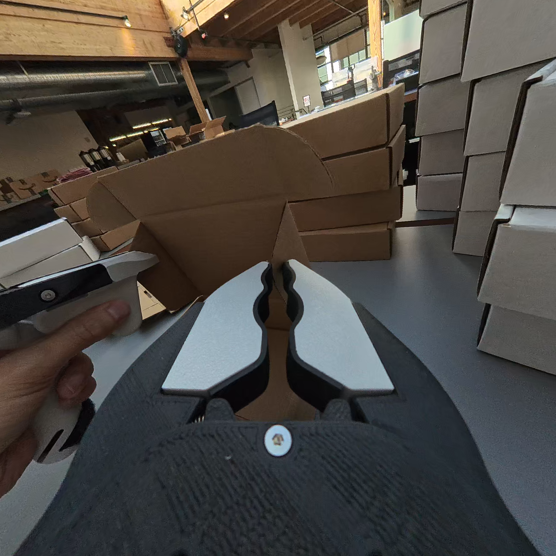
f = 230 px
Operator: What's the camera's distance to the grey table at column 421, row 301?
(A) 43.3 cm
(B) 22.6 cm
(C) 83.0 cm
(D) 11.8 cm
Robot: B
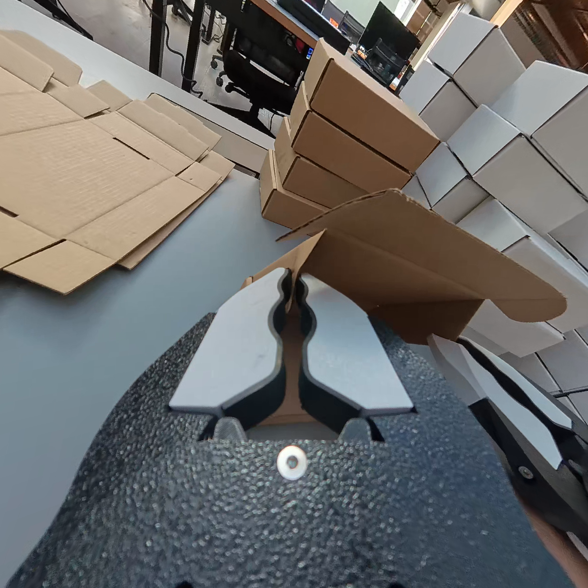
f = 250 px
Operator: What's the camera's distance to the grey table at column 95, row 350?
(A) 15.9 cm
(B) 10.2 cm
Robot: A
